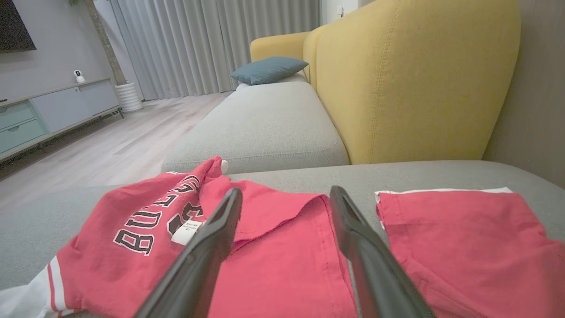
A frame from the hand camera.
distance from camera to point x=288, y=113 (cm): 81.1
depth order point x=418, y=16 vs point x=390, y=205 - farther: point x=418, y=16
lens-to-point x=87, y=149 distance (cm): 184.9
point x=376, y=262-point x=389, y=28 closer to camera: point x=376, y=262
point x=110, y=31 camera distance (cm): 295.9
